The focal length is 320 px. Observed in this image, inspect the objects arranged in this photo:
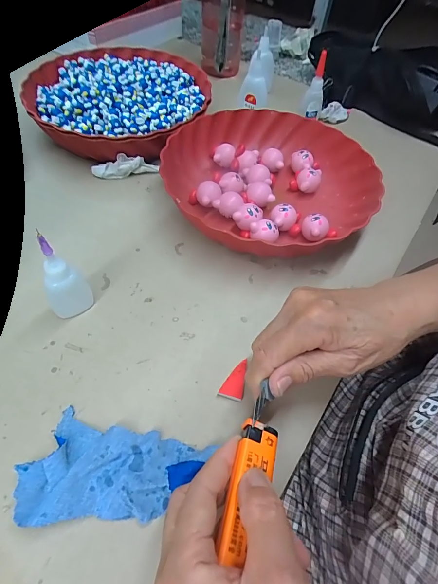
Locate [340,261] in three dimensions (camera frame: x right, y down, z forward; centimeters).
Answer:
(13.1, -3.3, 34.2)

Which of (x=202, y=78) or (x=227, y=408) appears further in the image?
(x=202, y=78)

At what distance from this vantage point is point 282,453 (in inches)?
9.27

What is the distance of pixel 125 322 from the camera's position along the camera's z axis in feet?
0.947

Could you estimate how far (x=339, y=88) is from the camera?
560mm

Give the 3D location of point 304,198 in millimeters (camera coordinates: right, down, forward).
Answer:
(110, -119, 405)

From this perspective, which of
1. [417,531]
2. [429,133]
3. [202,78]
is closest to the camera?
[417,531]

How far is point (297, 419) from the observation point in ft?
0.821

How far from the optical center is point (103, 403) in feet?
0.805

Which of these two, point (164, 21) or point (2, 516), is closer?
point (2, 516)

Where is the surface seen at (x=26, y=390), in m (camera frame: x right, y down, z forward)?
(-0.150, 0.076, 0.247)

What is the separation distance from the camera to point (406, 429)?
0.200m

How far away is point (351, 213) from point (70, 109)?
0.376 meters

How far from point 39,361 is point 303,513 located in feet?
0.894

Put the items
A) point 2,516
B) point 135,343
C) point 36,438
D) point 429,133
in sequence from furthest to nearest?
point 429,133 > point 135,343 > point 36,438 > point 2,516

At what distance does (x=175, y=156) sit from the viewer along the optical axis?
387 mm

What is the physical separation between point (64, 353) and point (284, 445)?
192mm

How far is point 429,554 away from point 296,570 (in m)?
0.071

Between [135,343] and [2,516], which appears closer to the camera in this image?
[2,516]

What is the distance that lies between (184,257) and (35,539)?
9.76 inches

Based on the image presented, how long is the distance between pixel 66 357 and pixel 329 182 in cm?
37.1

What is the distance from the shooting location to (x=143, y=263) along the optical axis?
331 millimetres

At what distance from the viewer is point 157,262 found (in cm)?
33.2
